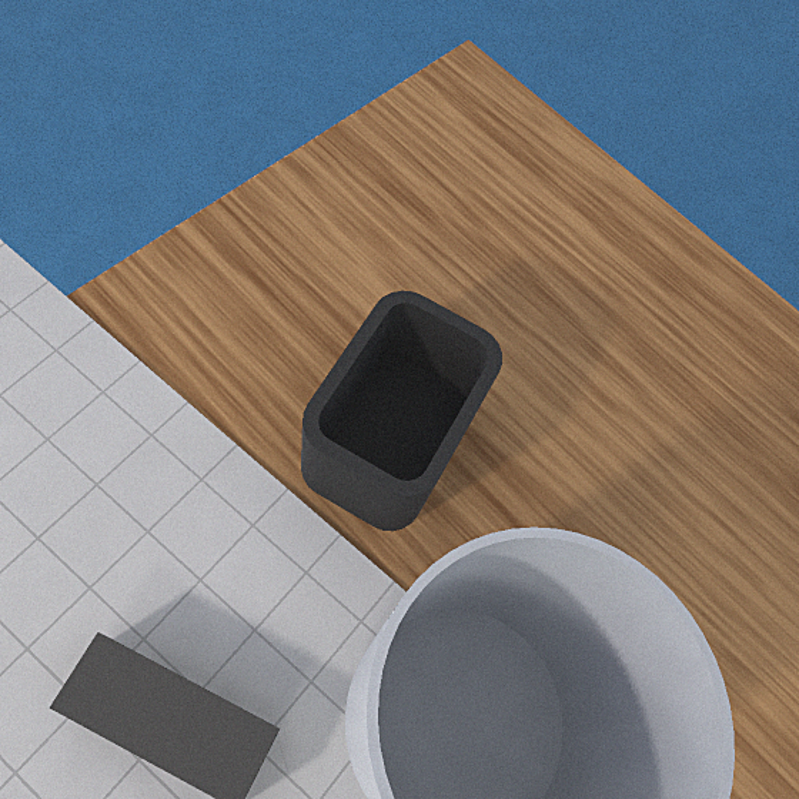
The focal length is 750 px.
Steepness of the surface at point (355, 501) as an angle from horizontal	90 degrees
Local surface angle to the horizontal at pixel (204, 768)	0 degrees
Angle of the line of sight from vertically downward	25 degrees
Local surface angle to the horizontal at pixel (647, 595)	89 degrees
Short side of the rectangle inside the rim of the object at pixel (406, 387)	45 mm
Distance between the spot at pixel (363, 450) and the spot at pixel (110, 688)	133 mm
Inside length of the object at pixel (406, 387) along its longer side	69 mm
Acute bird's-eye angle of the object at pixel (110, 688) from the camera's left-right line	26 degrees
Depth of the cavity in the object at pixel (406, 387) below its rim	47 mm
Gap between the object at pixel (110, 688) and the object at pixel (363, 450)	86 mm
